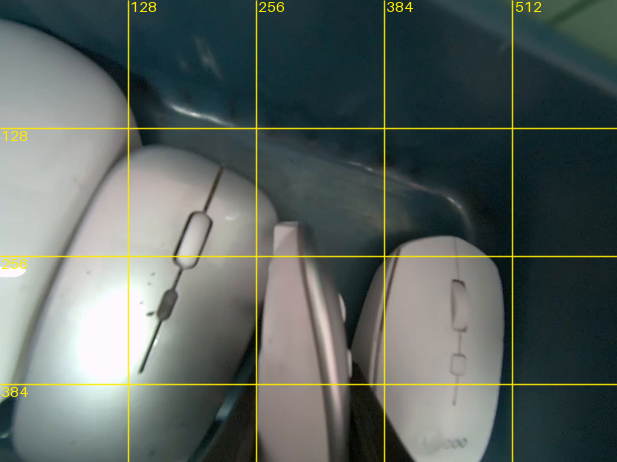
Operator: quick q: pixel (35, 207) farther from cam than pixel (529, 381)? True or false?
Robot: false
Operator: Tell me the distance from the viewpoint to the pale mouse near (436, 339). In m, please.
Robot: 0.094 metres
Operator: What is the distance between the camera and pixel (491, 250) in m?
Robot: 0.119 metres
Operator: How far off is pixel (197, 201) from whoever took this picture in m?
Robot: 0.077 metres
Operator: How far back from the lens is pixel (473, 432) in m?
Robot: 0.096 metres
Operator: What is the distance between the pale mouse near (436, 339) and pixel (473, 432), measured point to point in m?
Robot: 0.035 metres
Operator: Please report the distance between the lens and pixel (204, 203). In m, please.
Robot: 0.077 metres
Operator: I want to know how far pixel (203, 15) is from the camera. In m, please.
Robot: 0.058 metres
